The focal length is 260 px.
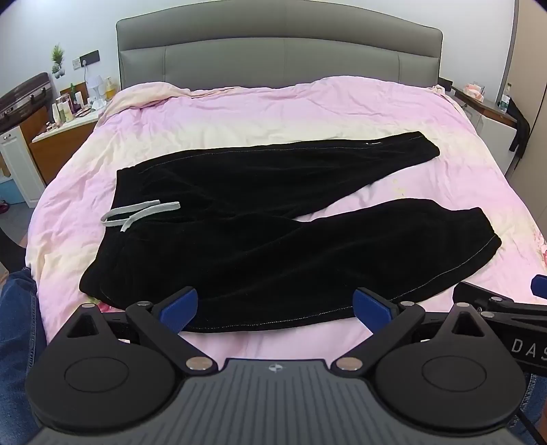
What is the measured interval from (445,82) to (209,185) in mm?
1603

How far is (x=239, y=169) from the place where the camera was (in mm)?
587

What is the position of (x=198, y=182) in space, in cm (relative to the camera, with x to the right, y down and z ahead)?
(-17.2, -10.0, 54.9)

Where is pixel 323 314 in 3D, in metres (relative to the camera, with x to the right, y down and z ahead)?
(0.069, 0.122, 0.336)

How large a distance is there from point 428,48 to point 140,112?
4.996 ft

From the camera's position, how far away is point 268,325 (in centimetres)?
32.8

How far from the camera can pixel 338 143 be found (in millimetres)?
681

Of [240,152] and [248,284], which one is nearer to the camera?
[248,284]

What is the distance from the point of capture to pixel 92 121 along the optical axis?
1.063 metres

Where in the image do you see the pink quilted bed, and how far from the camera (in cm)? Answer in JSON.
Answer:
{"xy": [274, 113], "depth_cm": 81.1}

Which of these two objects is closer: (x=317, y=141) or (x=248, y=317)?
(x=248, y=317)

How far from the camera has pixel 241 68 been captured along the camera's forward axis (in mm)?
1063

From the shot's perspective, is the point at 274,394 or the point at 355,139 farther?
the point at 355,139

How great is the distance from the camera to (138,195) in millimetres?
511

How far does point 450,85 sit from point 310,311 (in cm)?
170.5

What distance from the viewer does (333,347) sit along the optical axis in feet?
1.002

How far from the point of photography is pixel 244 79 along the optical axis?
42.96 inches

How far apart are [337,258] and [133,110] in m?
0.956
